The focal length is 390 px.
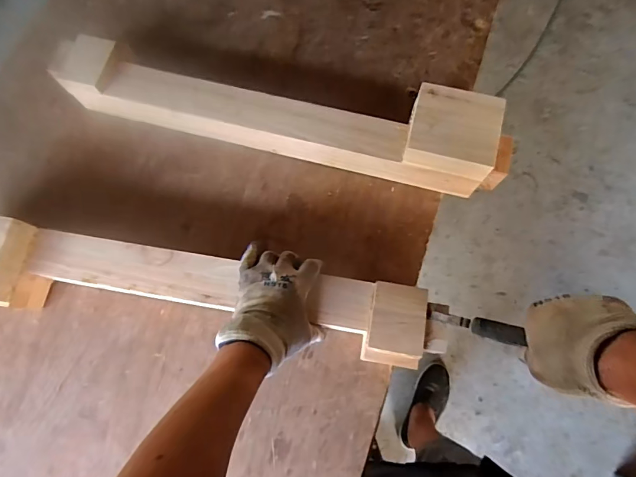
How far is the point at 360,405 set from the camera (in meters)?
0.543

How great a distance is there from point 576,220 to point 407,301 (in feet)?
3.791

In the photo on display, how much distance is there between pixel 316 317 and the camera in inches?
20.21

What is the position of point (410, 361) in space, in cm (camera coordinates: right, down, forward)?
(11.7, 15.7, 50.1)

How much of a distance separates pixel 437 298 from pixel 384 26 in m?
0.873

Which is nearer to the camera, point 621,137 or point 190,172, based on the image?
point 190,172

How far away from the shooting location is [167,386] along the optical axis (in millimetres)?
557

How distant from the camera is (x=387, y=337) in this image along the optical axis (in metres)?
0.488

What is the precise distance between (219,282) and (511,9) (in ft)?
5.658

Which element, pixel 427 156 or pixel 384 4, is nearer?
pixel 427 156

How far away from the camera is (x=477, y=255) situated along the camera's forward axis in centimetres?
133.2

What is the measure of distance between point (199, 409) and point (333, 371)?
0.846 feet

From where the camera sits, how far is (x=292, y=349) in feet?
1.546

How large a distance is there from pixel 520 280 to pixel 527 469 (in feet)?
1.857

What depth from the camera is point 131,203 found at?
0.604m

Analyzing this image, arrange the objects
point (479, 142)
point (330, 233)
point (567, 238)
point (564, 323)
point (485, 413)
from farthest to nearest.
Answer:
point (567, 238) → point (485, 413) → point (330, 233) → point (479, 142) → point (564, 323)

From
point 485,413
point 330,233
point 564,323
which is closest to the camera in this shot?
point 564,323

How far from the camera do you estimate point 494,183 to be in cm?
58.4

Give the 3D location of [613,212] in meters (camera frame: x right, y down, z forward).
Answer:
(0.997, -0.088, 1.323)

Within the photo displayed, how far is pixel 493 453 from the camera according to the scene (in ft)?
3.912

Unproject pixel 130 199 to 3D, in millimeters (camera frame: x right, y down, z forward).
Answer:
(-289, -61, 607)

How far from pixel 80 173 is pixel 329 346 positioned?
0.477m

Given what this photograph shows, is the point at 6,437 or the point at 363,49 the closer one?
the point at 6,437
